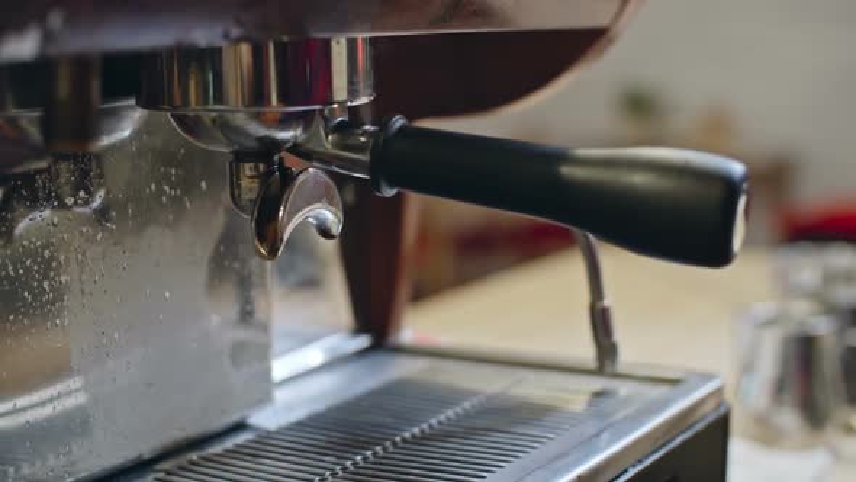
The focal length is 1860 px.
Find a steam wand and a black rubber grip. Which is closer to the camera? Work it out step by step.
Steam wand: pixel (598, 304), depth ≈ 78.3 cm
Black rubber grip: pixel (578, 188), depth ≈ 54.0 cm
Depths: 54.0 < 78.3
Closer: black rubber grip
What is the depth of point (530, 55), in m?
0.790
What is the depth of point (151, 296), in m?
0.682
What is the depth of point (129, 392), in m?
0.679
